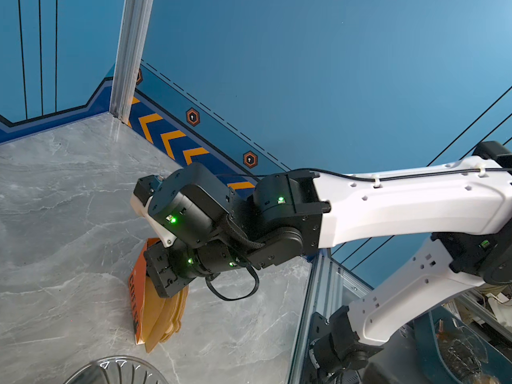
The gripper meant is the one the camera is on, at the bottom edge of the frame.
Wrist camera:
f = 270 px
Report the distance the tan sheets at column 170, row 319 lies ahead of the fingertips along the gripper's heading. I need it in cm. 25.5 cm
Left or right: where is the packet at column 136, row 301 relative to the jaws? Left
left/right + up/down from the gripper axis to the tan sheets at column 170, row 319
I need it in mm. Left: 97 mm, down: 223 mm
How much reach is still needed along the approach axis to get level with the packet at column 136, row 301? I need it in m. 0.277 m
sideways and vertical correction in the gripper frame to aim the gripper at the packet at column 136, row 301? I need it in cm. Left: 15.5 cm, down: 20.8 cm
